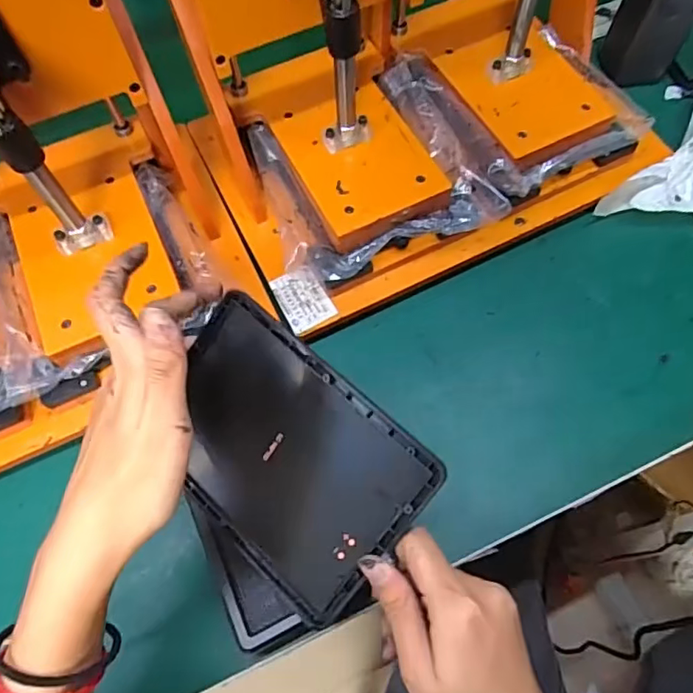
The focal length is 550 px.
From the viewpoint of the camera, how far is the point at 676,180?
480 millimetres

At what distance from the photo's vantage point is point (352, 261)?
434mm

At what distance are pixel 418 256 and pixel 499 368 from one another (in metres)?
0.112

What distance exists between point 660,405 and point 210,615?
0.362 meters

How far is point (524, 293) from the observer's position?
0.462 meters

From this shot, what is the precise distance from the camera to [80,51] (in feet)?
1.109

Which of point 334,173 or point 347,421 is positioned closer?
point 347,421

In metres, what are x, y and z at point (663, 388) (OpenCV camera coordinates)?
(0.245, 0.032, 0.428)

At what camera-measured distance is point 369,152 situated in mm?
453

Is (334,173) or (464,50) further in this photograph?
(464,50)

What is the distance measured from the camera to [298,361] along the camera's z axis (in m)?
0.308

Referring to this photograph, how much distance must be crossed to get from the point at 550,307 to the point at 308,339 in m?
0.202

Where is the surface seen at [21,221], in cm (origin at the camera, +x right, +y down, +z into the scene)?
(-25.4, -9.8, 43.1)

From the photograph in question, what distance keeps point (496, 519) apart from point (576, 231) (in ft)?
0.845

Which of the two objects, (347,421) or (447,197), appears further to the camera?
(447,197)

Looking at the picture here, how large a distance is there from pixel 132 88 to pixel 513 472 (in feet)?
1.241

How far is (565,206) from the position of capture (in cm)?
47.4

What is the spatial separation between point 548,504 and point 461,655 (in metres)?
0.172

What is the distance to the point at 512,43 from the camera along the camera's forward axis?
0.457 m

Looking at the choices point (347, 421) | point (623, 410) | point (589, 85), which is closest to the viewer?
point (347, 421)

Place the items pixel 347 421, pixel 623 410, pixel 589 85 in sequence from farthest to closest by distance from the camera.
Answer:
pixel 589 85, pixel 623 410, pixel 347 421

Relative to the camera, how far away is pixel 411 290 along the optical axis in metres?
0.461

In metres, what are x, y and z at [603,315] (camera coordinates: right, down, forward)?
(0.213, -0.025, 0.458)
